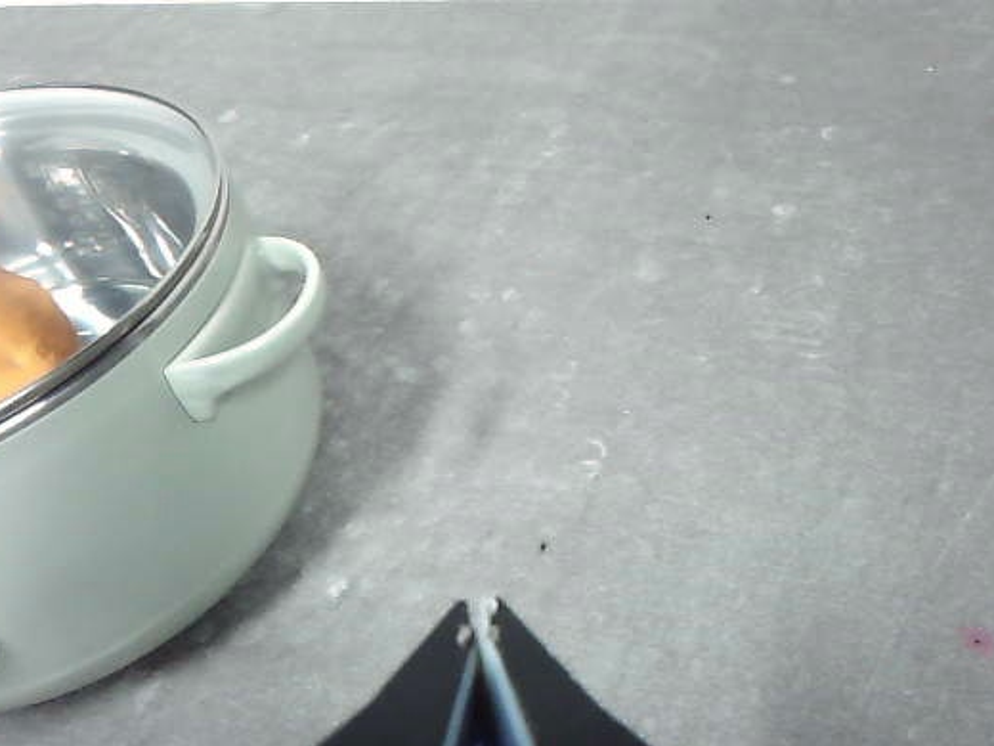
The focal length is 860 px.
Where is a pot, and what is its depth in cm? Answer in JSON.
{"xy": [41, 540], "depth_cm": 26.7}
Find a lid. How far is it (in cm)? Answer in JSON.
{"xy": [85, 190], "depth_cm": 38.7}
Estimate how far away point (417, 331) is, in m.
0.456
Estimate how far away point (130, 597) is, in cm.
30.0
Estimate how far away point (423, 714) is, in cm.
9.2
